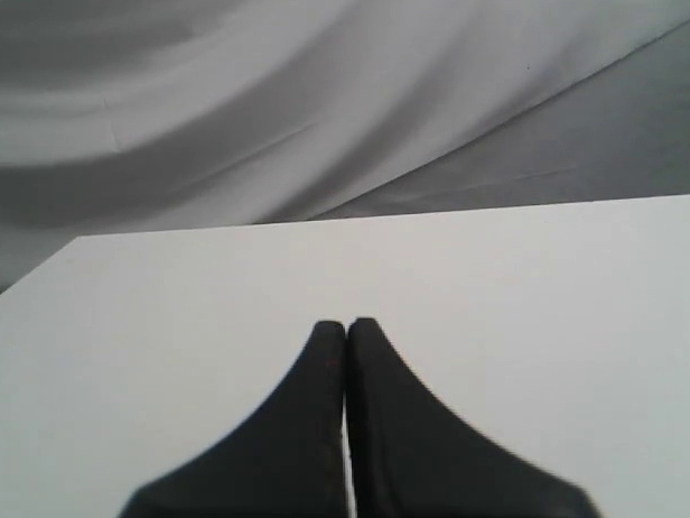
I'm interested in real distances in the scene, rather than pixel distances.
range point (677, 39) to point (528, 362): 974 mm
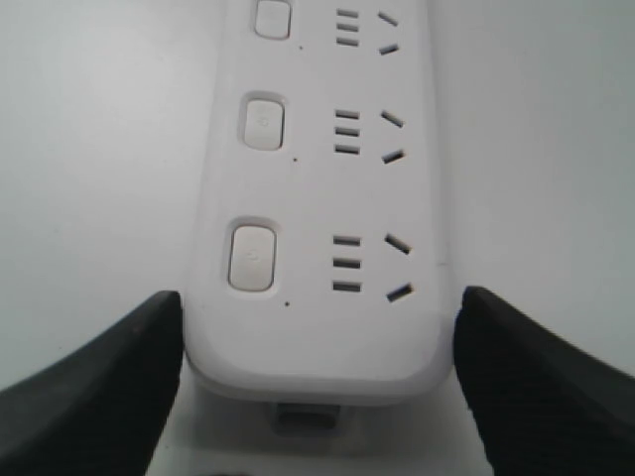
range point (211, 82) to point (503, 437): 151 mm
